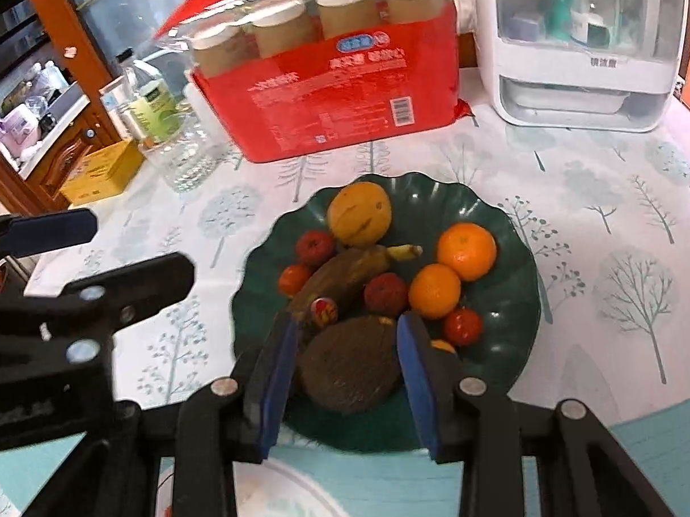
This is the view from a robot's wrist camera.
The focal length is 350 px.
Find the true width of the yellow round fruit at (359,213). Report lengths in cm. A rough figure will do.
Somewhere near 6 centimeters.

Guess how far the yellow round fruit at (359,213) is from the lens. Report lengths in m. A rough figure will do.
Around 0.28 meters.

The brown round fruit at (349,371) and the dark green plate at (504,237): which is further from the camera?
the dark green plate

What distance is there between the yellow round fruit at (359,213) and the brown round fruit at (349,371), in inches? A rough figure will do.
About 5 inches apart.

